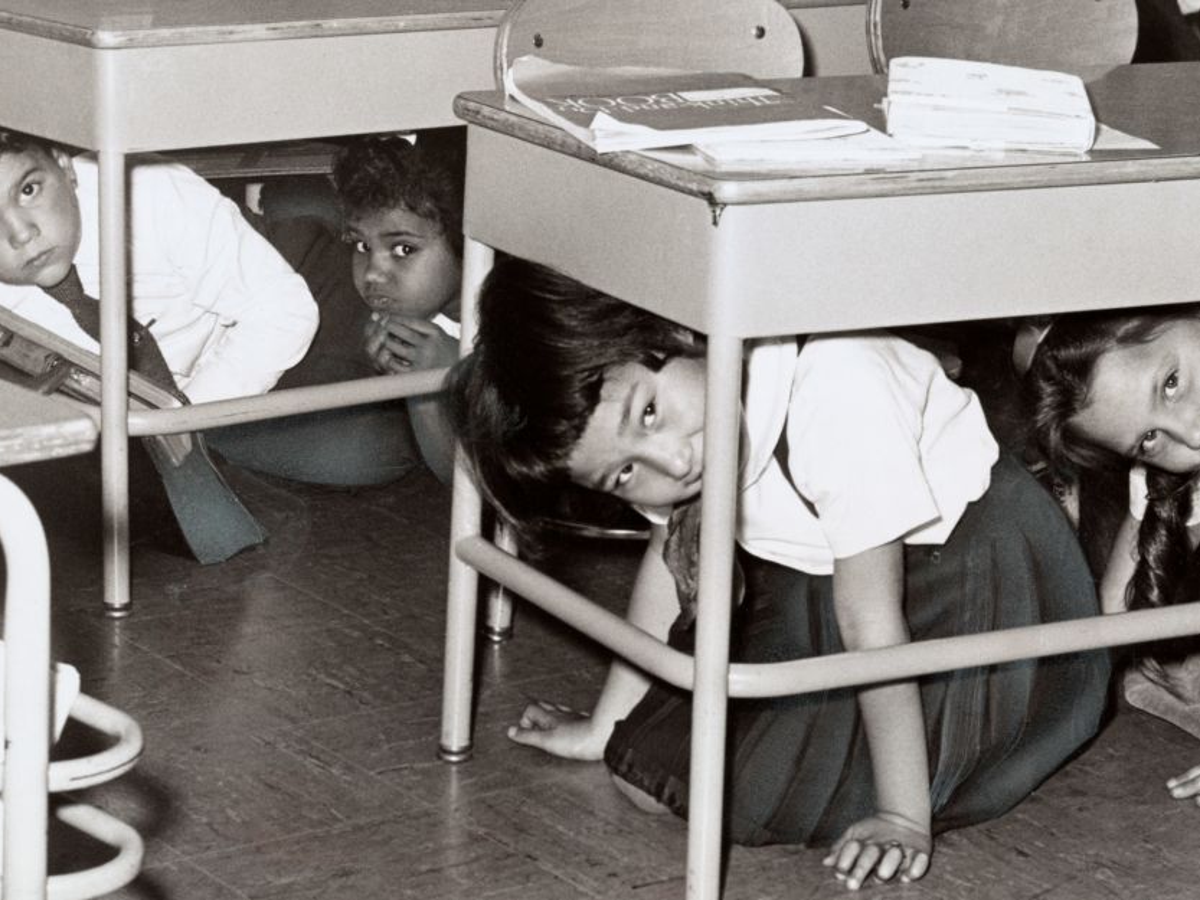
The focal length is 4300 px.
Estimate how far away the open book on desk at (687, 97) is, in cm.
392.8
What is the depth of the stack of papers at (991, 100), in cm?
387.1
